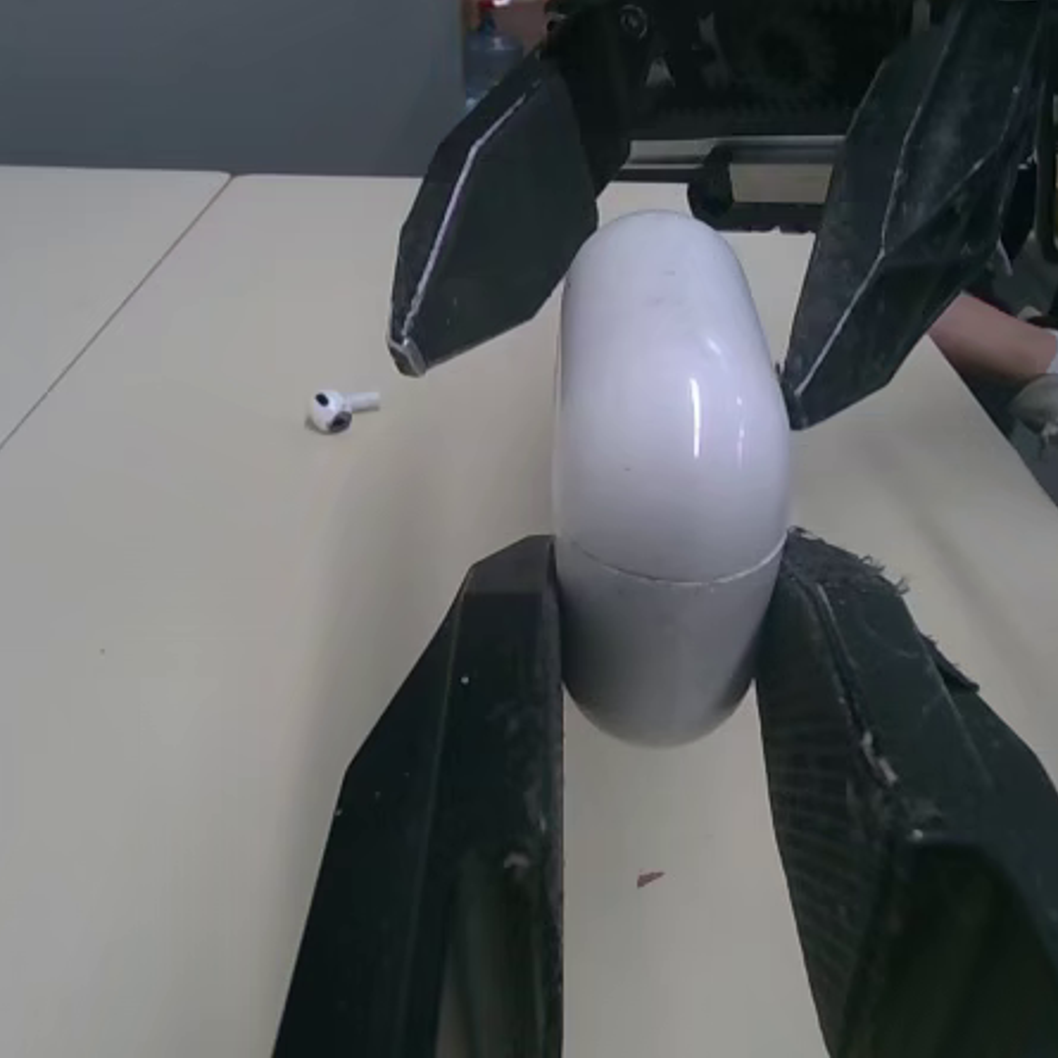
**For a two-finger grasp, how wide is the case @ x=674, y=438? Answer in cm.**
2.0 cm

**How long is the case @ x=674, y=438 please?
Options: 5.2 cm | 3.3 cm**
5.2 cm

